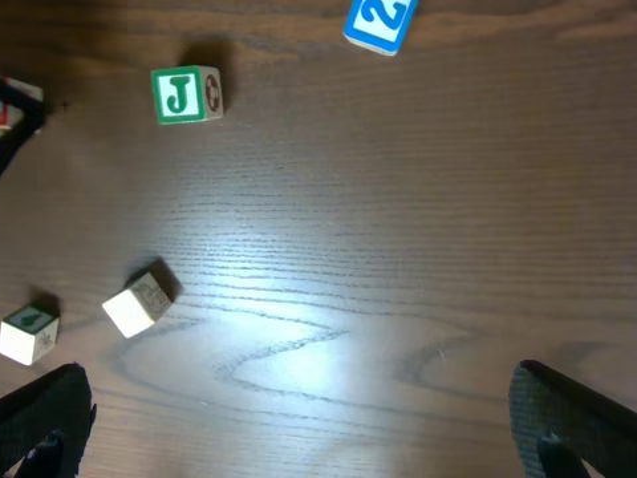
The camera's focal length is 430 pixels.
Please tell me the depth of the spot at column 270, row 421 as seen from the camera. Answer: Somewhere near 34.3 centimetres.
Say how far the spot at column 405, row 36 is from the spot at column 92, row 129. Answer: It's about 20.9 centimetres.
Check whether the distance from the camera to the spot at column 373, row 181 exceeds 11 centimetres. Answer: yes
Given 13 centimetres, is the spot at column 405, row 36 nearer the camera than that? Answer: no
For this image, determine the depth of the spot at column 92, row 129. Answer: 28.2 centimetres or so.
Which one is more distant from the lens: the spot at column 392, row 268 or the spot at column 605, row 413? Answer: I think the spot at column 392, row 268.
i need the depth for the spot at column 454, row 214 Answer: I'd say 26.9 centimetres.
